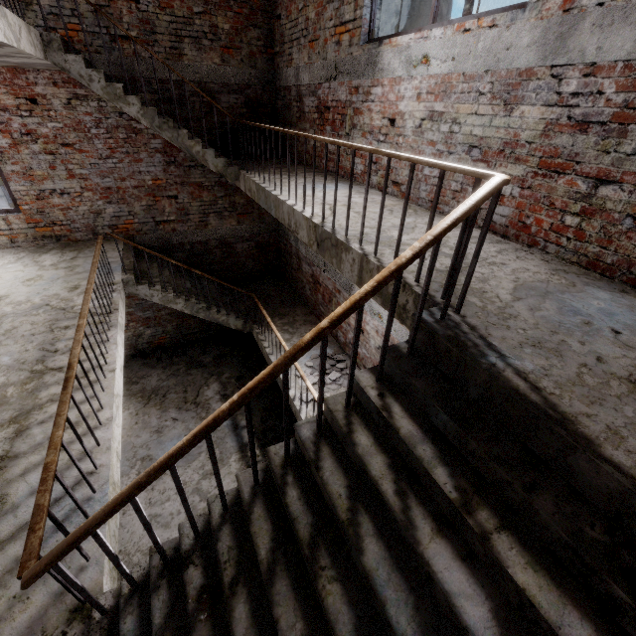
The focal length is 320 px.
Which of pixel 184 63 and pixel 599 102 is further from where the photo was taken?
pixel 184 63

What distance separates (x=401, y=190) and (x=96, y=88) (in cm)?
459

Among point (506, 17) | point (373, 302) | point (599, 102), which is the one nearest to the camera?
point (599, 102)

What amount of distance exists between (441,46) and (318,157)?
323cm

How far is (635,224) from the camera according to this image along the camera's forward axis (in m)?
2.32

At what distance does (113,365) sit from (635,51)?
18.5ft

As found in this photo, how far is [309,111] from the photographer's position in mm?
6289

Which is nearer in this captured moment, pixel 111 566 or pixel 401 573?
pixel 401 573

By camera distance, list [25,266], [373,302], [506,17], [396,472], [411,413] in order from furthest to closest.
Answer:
[25,266] > [373,302] > [506,17] > [411,413] > [396,472]

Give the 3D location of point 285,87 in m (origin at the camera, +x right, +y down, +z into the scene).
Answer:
(-0.71, -5.08, 7.02)

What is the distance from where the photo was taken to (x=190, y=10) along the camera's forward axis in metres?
6.26

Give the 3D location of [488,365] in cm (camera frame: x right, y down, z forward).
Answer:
(86, 24, 160)

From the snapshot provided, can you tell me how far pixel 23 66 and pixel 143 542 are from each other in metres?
8.18

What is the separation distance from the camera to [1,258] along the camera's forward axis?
21.3ft

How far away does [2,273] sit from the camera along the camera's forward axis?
5961 millimetres

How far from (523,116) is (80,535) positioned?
430cm

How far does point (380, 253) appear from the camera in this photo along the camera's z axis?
9.09ft

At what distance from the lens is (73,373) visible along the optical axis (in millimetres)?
2785

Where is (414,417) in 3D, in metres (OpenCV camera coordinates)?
(0.53, 0.55, 1.75)

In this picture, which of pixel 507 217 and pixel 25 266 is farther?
pixel 25 266

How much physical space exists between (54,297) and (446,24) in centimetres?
674

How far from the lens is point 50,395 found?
142 inches

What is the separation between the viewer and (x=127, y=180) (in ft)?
23.7
